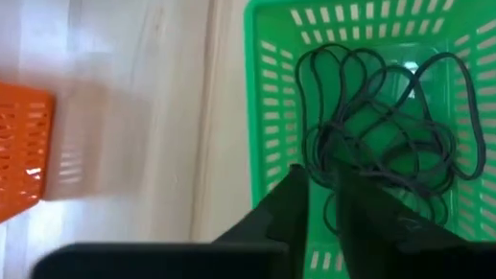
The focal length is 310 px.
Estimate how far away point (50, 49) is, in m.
0.237
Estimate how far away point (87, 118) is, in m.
0.232
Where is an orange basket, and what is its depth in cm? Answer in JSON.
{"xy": [17, 106], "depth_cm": 20.6}
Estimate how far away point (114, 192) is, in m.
0.229
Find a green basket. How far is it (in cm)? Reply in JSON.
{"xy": [412, 16], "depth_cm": 14.9}
